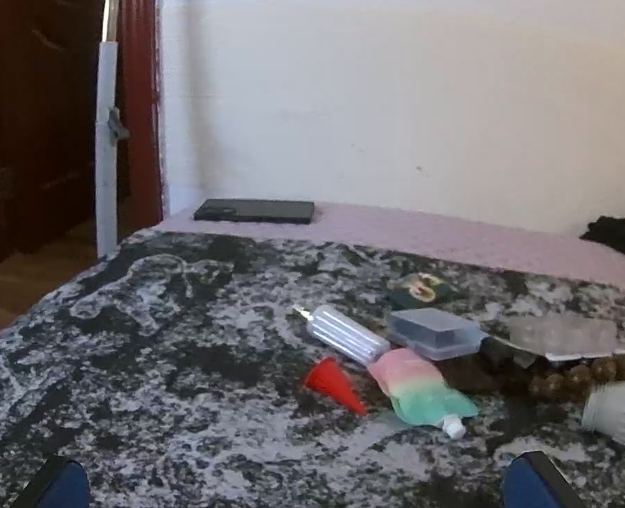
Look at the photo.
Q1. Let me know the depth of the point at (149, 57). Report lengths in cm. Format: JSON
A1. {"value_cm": 86.5}

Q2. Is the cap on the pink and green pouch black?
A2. No, the cap on the pink and green pouch is white.

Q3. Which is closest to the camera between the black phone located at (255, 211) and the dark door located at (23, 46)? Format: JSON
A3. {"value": "black phone"}

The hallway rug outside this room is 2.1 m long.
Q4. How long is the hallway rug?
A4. 2.1 m

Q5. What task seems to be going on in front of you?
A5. You seem to be about to pick up or sort the small items scattered on the patterned cloth, though nothing is being held yet.

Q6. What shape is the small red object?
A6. A cone

